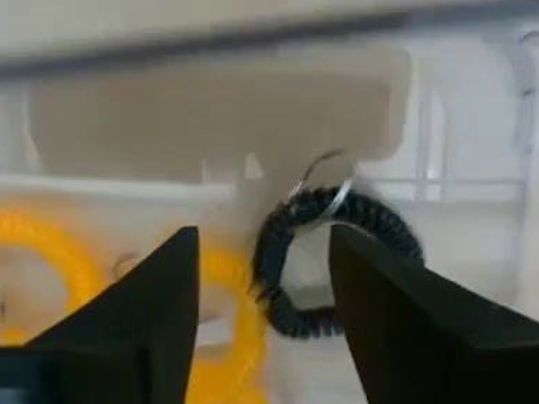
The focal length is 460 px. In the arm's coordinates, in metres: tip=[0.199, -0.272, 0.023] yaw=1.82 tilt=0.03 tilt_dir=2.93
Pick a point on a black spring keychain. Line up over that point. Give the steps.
Black spring keychain: pixel (324, 203)
Going straight down, the gripper lands at: (262, 195)
Gap right in the picture ≈ 0.020 m
Gap up in the picture ≈ -0.003 m
Picture right, in the arm's axes = (cos(yaw), sin(yaw)) = (cos(1.82), sin(1.82)) = (-0.247, 0.969)
Picture up, in the arm's axes = (-sin(yaw), cos(yaw)) = (-0.969, -0.247)
Move = gap right × picture right + gap up × picture up = 0.020 × (-0.247, 0.969) + (-0.003) × (-0.969, -0.247) = (-0.002, 0.020) m
New position = tip + move = (0.199, -0.272) + (-0.002, 0.020) = (0.197, -0.252) m
Length of the move = √((-0.002)² + 0.020²) = 0.02010 m
Lined up to begin with (within 0.02 m)? 0.02010 ≥ 0.02, so no
